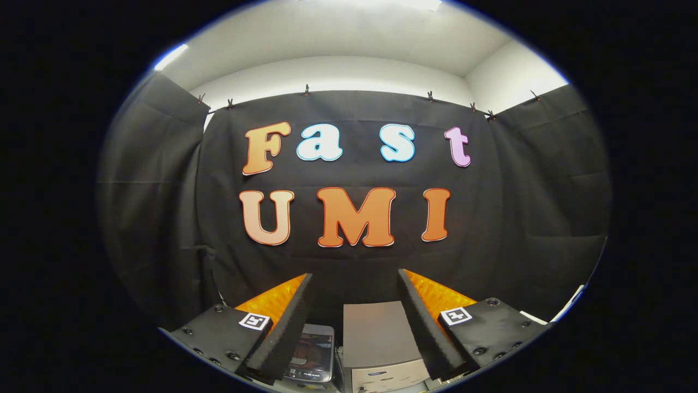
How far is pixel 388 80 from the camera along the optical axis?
116.2 cm

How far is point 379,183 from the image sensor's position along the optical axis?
0.951 meters

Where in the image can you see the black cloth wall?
(163, 218)

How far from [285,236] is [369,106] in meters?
1.067

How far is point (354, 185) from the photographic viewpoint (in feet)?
3.070

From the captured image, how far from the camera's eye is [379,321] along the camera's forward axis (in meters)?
0.431

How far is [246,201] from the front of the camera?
87.5cm

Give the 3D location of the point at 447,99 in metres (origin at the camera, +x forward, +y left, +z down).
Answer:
(1.204, -0.875, -1.064)

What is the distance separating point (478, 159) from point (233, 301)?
82.54 inches

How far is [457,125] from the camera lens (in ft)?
3.566

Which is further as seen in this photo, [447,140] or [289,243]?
[447,140]

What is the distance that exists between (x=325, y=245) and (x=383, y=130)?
2.767 ft

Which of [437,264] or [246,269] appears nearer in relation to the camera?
[246,269]

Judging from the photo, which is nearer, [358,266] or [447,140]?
[358,266]

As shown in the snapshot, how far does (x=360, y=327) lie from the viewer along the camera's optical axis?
398 millimetres

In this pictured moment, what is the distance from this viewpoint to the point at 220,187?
85.2cm

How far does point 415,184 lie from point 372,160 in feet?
0.980

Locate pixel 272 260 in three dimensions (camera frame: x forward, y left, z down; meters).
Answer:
(0.863, 0.462, 0.401)
